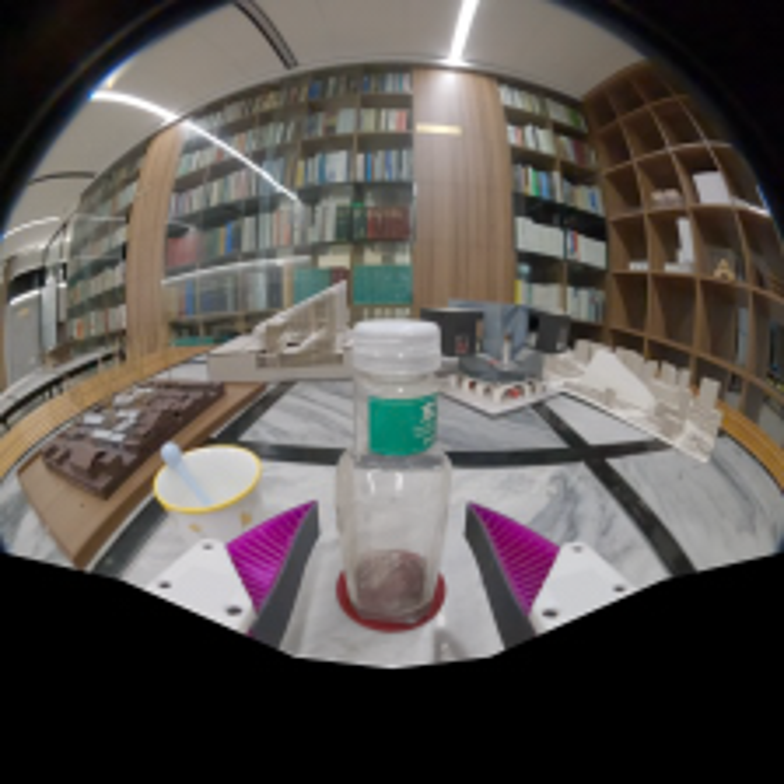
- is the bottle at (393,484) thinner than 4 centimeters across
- No.
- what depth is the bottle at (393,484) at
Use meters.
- 0.142 meters.
